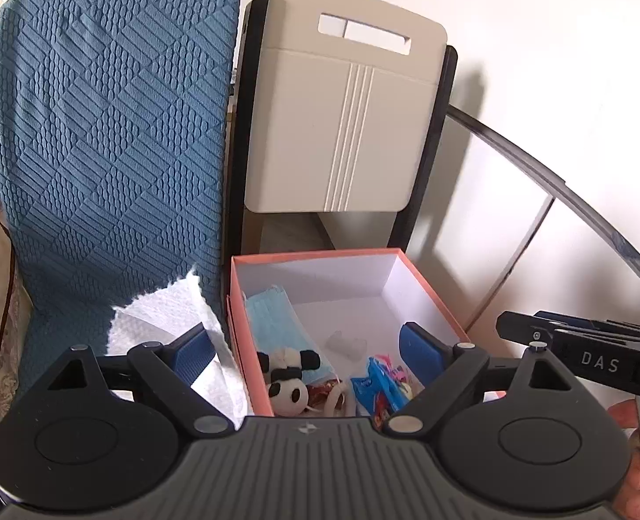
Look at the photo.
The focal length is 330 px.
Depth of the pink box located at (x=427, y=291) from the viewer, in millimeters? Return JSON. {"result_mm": 532}
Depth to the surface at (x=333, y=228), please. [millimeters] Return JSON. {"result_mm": 1356}
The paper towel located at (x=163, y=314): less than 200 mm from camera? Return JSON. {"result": false}
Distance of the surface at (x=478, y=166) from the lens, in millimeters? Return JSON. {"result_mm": 577}
